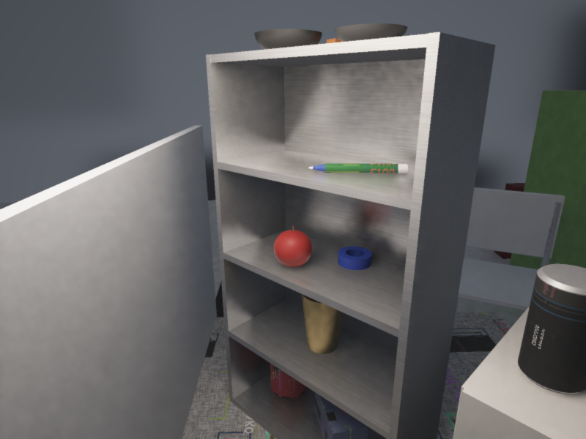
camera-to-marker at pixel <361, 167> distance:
58 centimetres
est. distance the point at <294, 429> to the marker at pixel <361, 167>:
53 centimetres
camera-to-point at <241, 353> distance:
83 centimetres
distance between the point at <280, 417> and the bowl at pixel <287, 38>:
70 centimetres
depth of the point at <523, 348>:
43 centimetres
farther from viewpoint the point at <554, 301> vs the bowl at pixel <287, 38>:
the bowl at pixel <287, 38>
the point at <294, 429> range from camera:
76 centimetres
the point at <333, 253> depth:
72 centimetres
